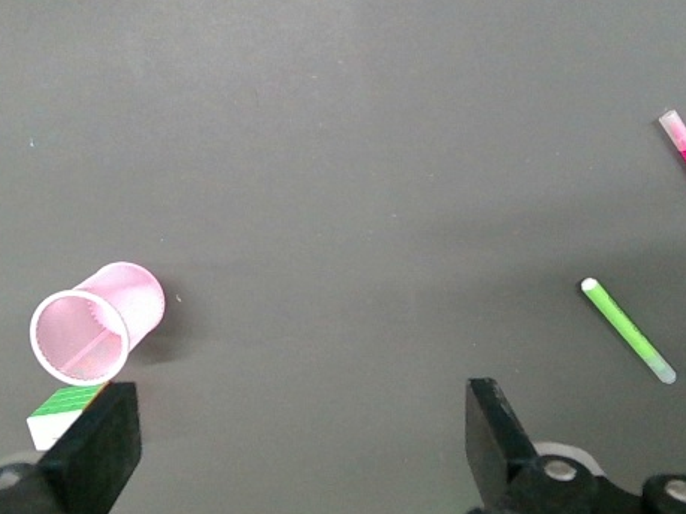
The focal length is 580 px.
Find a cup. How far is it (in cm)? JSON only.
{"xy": [88, 324], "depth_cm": 55.0}
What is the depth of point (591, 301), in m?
0.552
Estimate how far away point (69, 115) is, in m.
0.558
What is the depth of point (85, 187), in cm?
57.1
